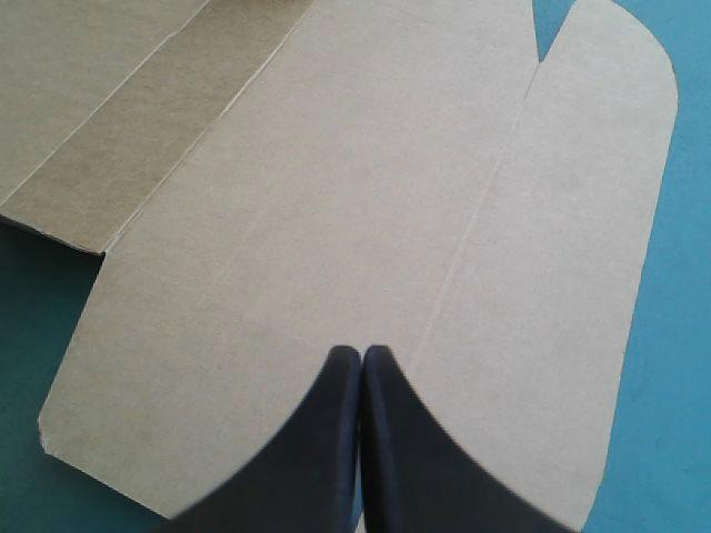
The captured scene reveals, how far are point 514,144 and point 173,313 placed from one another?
243 mm

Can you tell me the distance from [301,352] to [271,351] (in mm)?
16

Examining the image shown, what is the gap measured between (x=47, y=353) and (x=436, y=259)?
8.54 inches

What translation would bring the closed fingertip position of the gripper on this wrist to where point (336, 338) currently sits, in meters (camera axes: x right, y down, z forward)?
(-0.011, 0.020, 0.171)

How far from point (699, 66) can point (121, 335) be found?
0.443 metres

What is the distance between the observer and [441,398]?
28.0 centimetres

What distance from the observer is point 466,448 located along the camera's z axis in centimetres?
26.8

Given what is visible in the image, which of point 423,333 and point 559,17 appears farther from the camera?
point 559,17

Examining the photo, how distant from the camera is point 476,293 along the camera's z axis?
0.311m

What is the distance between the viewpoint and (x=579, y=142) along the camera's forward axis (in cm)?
37.5

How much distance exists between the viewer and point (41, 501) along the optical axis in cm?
25.4

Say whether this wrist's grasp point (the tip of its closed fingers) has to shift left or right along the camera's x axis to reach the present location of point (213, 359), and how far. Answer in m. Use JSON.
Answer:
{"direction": "left", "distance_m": 0.074}

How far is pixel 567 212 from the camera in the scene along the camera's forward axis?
1.129 ft

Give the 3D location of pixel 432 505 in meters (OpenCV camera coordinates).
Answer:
(0.009, 0.031, 0.065)

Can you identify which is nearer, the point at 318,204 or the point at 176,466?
the point at 176,466

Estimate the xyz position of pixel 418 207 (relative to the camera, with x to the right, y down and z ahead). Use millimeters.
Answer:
(40, -21, 341)

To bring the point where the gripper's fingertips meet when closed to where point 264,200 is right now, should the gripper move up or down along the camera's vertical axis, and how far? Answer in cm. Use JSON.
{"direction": "up", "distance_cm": 5.7}

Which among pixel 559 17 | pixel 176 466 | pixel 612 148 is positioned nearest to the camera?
pixel 176 466

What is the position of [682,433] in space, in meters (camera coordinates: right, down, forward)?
(0.163, 0.096, 0.275)

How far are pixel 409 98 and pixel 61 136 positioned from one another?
23.3 centimetres

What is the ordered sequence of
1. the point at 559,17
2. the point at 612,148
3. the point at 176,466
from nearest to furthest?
the point at 176,466
the point at 612,148
the point at 559,17

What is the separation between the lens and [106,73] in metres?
0.388

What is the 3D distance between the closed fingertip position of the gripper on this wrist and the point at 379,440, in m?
0.040

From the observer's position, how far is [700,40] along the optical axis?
43.5cm

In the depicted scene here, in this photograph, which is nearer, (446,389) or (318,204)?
(446,389)

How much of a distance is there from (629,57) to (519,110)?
111 mm

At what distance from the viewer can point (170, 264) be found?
0.312m
